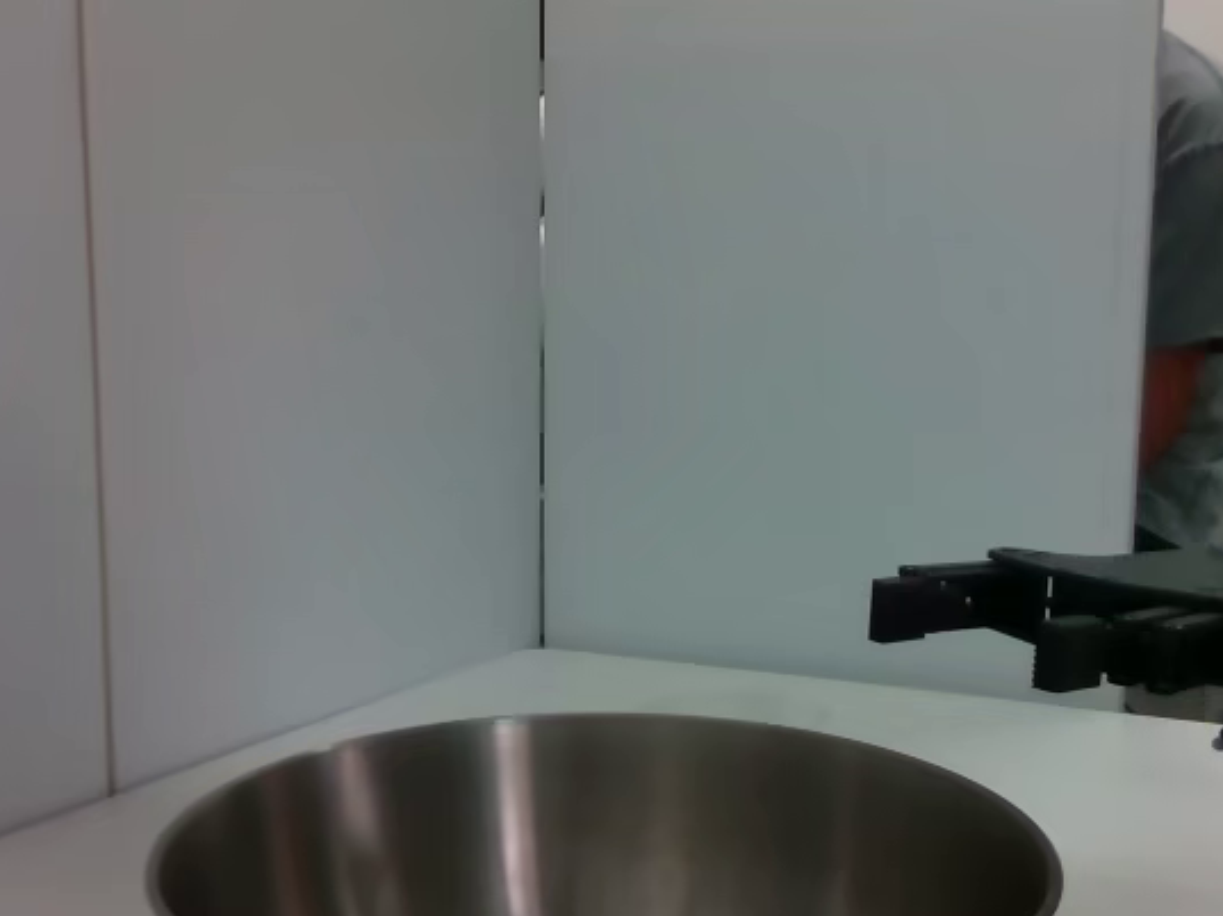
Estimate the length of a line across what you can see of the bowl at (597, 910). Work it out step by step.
True span: about 20.4 cm
Opposite edges: (151, 901), (1060, 901)
Span in pixels = 1060 - 151 = 909 px
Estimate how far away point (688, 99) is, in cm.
93.8
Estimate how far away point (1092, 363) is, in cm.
84.3
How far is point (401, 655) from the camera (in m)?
0.869
